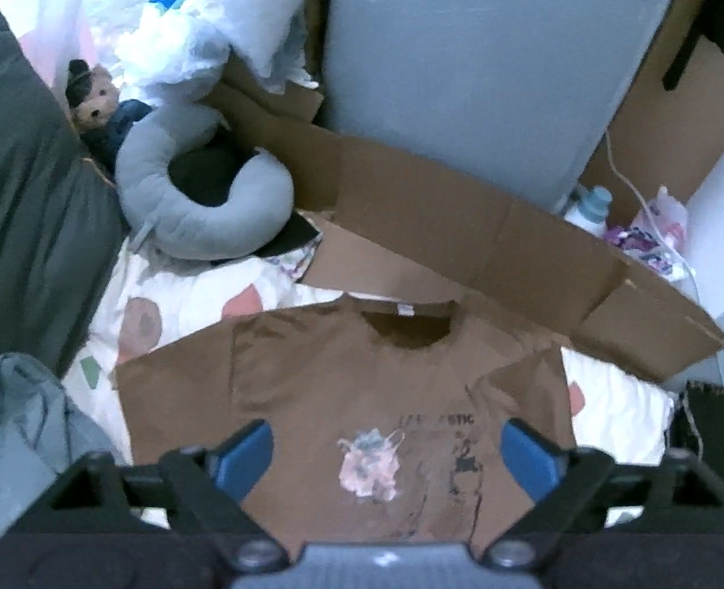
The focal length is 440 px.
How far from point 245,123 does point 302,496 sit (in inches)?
23.64

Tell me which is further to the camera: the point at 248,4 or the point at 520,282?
the point at 520,282

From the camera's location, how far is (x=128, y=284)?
60.2 cm

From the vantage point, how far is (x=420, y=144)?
670 mm

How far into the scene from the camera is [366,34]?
56.5cm

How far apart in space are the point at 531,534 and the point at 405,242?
2.477ft

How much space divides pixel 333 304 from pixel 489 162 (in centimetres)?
33.7

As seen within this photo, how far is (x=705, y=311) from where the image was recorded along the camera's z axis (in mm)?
560

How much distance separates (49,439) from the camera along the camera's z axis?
419 mm

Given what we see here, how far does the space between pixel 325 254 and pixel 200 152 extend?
299mm

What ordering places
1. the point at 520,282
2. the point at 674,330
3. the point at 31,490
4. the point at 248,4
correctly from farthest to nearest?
the point at 520,282 > the point at 674,330 > the point at 248,4 > the point at 31,490

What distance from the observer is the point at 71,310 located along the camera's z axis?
1.746 ft

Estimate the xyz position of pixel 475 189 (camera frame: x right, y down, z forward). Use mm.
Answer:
(176, -167, 651)

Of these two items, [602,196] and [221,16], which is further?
[602,196]

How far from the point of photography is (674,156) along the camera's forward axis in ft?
2.28

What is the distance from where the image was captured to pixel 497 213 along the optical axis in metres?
0.66

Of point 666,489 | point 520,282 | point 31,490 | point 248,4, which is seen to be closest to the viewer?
point 666,489

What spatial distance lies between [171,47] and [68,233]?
308mm

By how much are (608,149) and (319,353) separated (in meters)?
0.68

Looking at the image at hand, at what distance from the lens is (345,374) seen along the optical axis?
24.80 inches

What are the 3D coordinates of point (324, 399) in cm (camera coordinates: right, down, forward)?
(-5.5, 15.0, 60.6)

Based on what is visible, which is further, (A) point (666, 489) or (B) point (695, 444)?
(B) point (695, 444)

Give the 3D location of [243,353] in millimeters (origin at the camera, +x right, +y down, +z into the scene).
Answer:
(-172, 83, 606)
